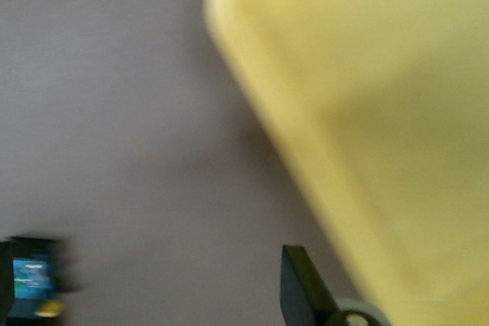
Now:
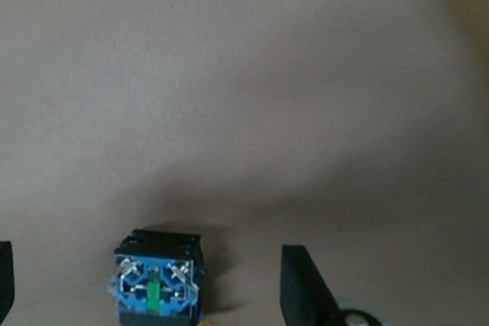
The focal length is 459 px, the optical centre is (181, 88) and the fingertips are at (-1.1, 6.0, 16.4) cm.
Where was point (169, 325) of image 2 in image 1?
[25, 305]
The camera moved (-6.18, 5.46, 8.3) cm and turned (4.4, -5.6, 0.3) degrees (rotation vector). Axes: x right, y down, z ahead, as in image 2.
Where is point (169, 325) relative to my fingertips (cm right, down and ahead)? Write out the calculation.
In image 1: (25, 305)
Lens distortion: small
Corrected for the turn = (25, 305) rotated by (-4.4, 5.6, -0.3) degrees = (70, 344)
Shift in x = 70 - 169 = -99 px
Pixels from centre = 70 - 181 = -111 px
Depth = (focal length * move right - pixels from centre * move ahead) / shift = (459 * (-6.18) - (-111) * 8.3) / (-99) = (-2836.62 - (-921.3)) / (-99) = -1915.32 / (-99) = 19.3 cm
Right of the camera = (x - centre x) * depth / focal length = (169 - 181) * 19.3 / 459 = -0.5 cm
Down from the camera = (y - centre y) * depth / focal length = (325 - 88) * 19.3 / 459 = 10.0 cm
Offset = (right, down, depth) - fingertips = (-0.5, 10.0, 19.3) - (-1.1, 6.0, 16.4) = (0.6, 4.0, 2.9) cm
Between the fingers? no
